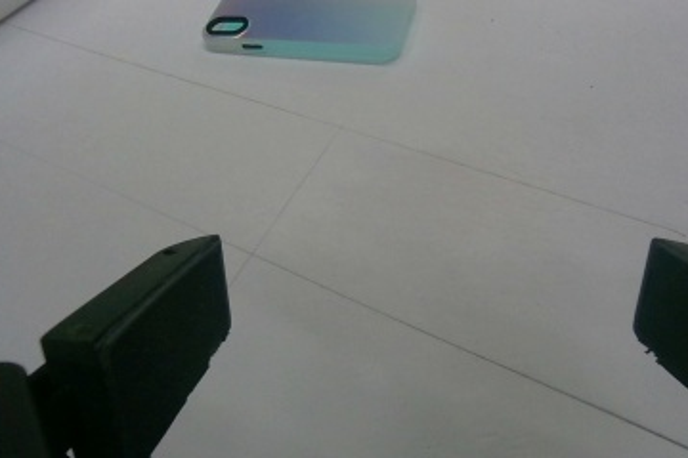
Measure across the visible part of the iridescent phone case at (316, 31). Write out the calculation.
Actual size ≈ 14.5 cm
Opposite edges: (205, 31), (408, 31)
Apparent size = 408 − 205 = 203 px
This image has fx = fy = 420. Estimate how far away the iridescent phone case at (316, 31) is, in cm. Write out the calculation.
Distance = focal length × actual size / apparent size = 420 × 14.5 / 203 = 30.0 cm
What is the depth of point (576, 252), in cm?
19.6
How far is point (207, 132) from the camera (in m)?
0.259
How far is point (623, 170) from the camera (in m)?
0.216
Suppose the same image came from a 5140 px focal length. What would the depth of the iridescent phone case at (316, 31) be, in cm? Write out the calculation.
Distance = focal length × actual size / apparent size = 5140 × 14.5 / 203 = 367.1 cm
